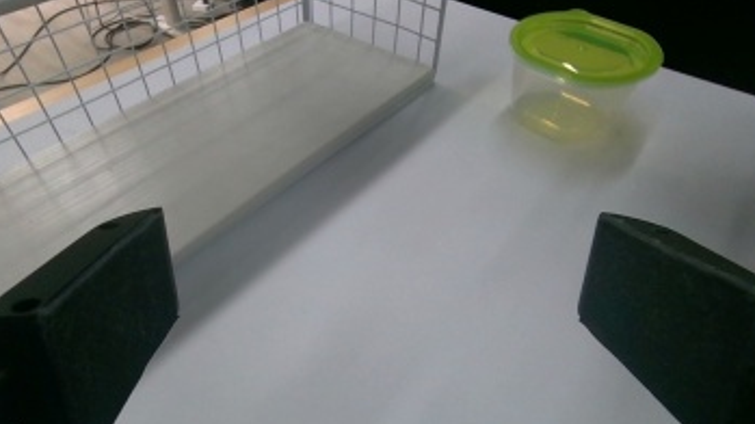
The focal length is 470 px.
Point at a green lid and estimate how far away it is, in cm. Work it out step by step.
Pixel: (587, 48)
Edges: (518, 26), (653, 72)
Size in the image = sqrt((653 - 518)^2 + (72 - 26)^2) = 143 px
Real size: about 10.1 cm
Depth = focal length * real size / size in the image = 470 * 10.1 / 143 = 33.2 cm
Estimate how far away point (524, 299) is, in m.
0.268
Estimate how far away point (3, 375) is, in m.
0.062
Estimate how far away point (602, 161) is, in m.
0.350
